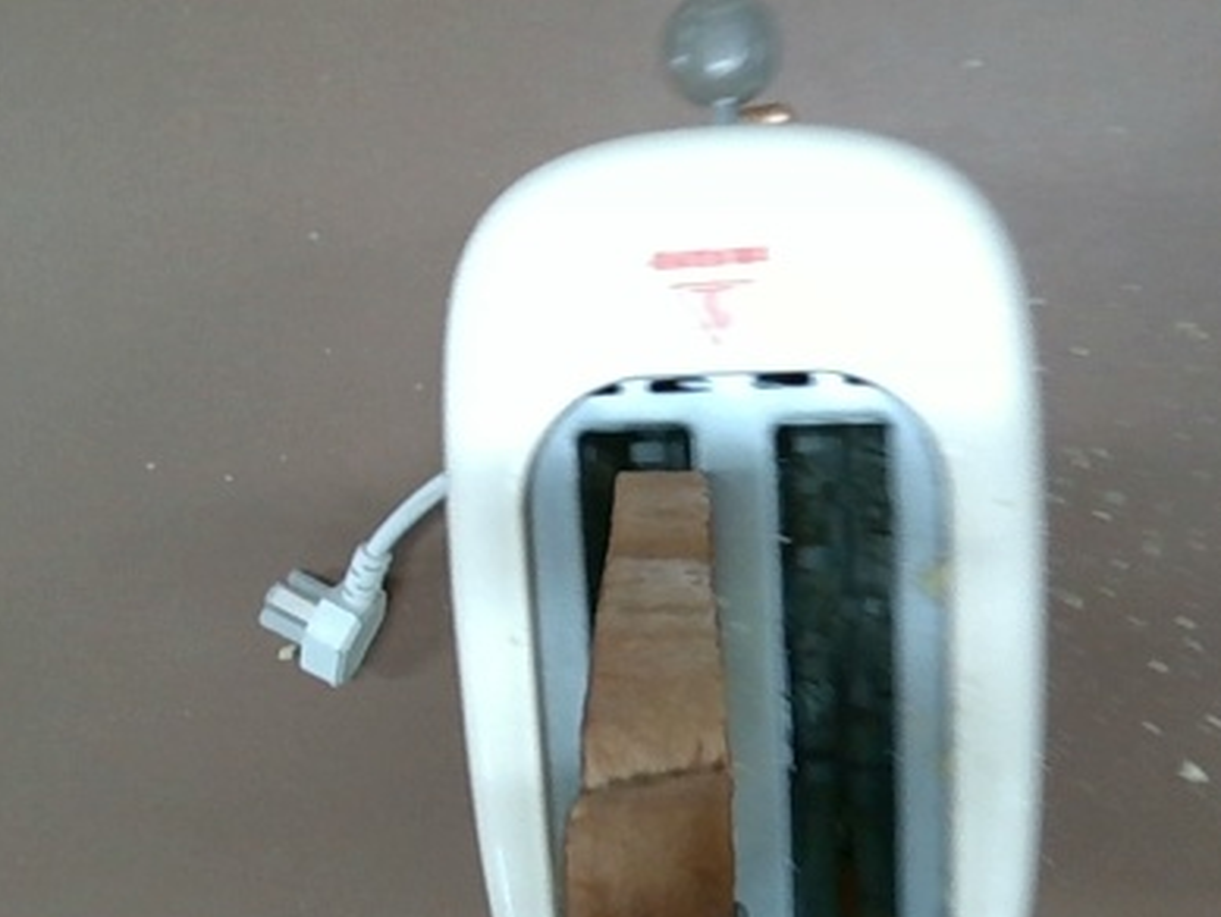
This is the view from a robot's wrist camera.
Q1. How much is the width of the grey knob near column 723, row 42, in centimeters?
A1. 2.6

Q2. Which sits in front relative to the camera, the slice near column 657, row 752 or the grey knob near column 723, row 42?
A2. slice

